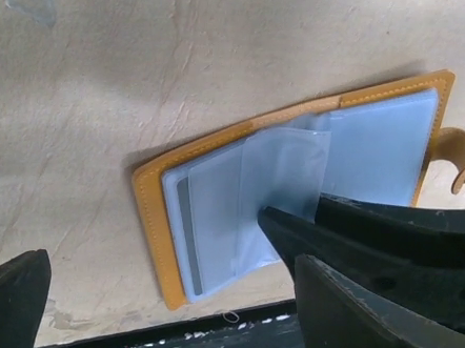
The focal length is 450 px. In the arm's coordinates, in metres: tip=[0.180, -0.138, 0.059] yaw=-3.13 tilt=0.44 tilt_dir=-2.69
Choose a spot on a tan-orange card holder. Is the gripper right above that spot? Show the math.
Tan-orange card holder: at (451, 146)
Where the gripper would land: (122, 171)
Gap right in the image ≈ 0.188 m
Gap up in the image ≈ -0.027 m (as if seen from straight overhead; perspective puts the point's pixel above the landing spot)
Image right, in the arm's axes = (cos(yaw), sin(yaw)) = (cos(-3.13), sin(-3.13)) = (-1.000, -0.012)
Image up, in the arm's axes = (-sin(yaw), cos(yaw)) = (0.012, -1.000)
Move = gap right × image right + gap up × image up = 0.188 × (-1.000, -0.012) + (-0.027) × (0.012, -1.000) = (-0.188, 0.025) m
New position = tip + move = (0.180, -0.138) + (-0.188, 0.025) = (-0.008, -0.113) m
Length of the move = √((-0.188)² + 0.025²) = 0.190 m
Lined up (within 0.02 m)? 0.190 ≥ 0.02, so no
